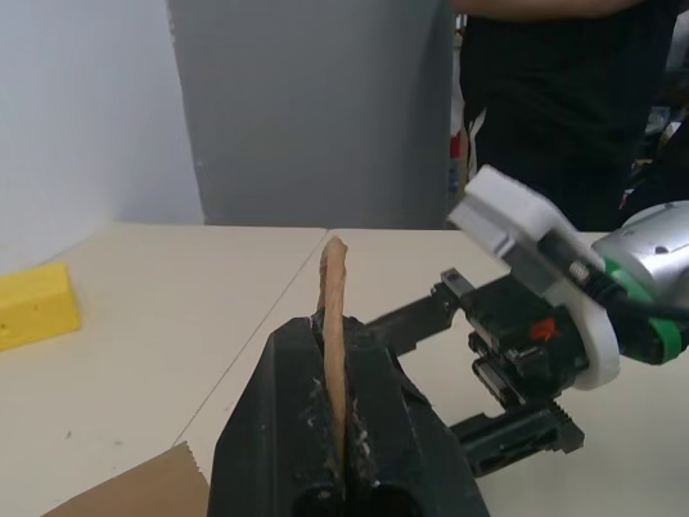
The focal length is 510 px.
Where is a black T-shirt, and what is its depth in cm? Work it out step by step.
Pixel: (573, 82)
Edge pixels: (463, 47), (659, 75)
Size in pixels = √((659 - 463)² + (75 - 47)²) = 198 px
Actual size ≈ 34.6 cm
Distance from the camera = focal length · actual size / size in pixels = 510 · 34.6 / 198 = 89.1 cm
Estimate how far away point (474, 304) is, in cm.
22.5
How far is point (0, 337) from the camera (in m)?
0.52
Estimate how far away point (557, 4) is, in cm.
83.0
